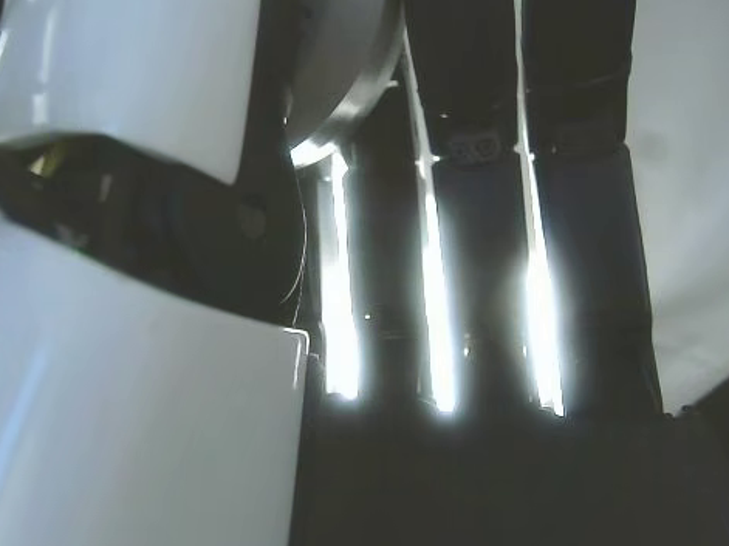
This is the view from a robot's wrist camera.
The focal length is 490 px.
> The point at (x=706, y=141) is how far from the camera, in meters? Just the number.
0.287
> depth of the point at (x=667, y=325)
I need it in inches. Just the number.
13.0
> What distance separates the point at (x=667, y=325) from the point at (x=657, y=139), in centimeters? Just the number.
12.4
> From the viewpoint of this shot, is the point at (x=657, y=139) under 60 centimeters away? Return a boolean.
True
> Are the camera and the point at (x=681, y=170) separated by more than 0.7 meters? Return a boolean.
False
